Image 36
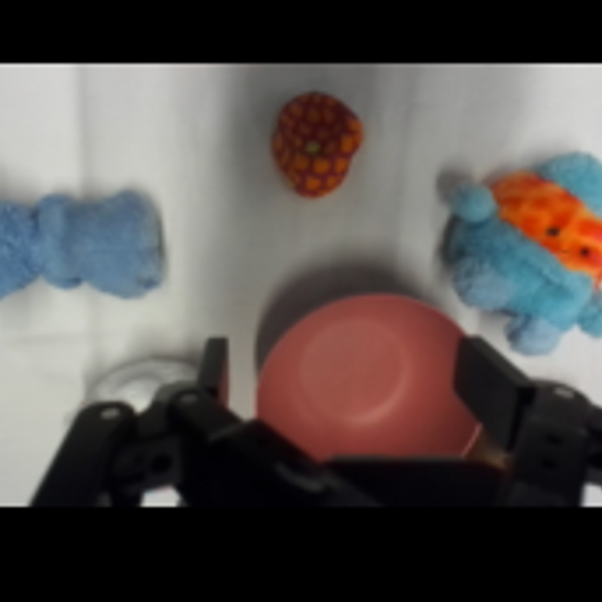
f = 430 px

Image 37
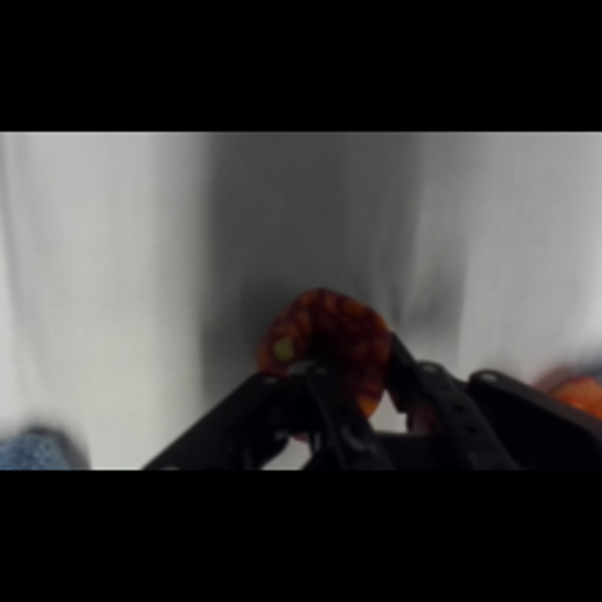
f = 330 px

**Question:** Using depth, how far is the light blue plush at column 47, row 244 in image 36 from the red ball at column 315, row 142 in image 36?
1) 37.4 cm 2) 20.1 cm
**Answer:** 2

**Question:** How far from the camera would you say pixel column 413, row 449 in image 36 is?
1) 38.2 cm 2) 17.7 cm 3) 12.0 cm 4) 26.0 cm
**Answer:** 1

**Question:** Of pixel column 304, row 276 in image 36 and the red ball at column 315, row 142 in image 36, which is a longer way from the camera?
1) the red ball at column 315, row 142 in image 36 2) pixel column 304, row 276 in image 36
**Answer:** 2

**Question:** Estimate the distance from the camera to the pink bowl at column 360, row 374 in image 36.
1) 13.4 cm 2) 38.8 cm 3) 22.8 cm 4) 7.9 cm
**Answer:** 2

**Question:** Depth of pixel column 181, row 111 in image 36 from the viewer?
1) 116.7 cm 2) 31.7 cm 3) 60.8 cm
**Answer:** 2

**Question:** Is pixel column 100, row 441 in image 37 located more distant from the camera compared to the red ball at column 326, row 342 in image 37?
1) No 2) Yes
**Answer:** 2

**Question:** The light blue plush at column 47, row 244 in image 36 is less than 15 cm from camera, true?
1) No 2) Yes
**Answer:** 1

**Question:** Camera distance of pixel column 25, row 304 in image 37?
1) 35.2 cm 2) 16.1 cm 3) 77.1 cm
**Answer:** 2

